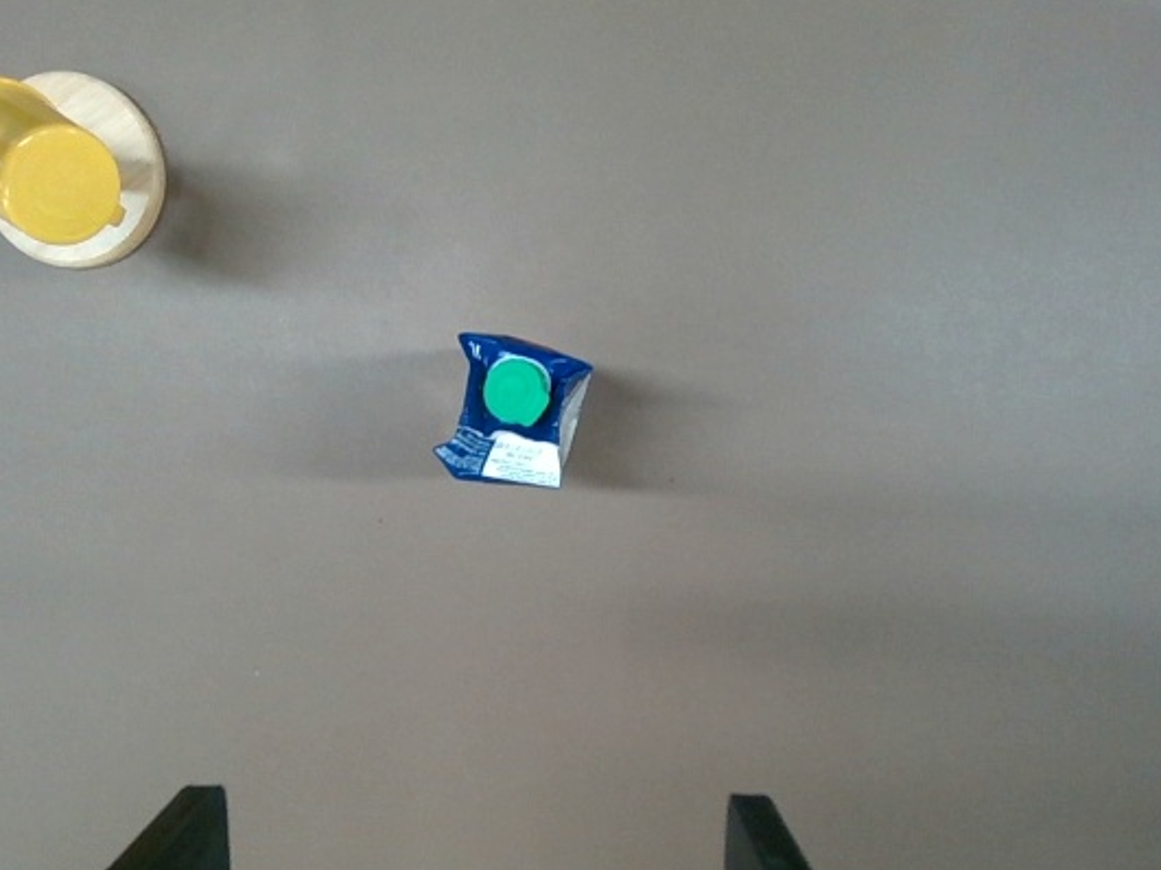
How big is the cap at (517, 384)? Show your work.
Physical span ≈ 3.3 cm
Opposite edges: (517, 357), (517, 425)
Apparent span = 425 - 357 = 68 px
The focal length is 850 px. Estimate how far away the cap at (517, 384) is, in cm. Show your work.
Distance = focal length × physical span / apparent span = 850 × 3.3 / 68 = 41.2 cm
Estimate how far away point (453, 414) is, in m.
0.617
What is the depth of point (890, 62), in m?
0.568
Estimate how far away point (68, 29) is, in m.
0.582
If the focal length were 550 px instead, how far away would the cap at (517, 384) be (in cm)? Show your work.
Distance = focal length × physical span / apparent span = 550 × 3.3 / 68 = 26.7 cm
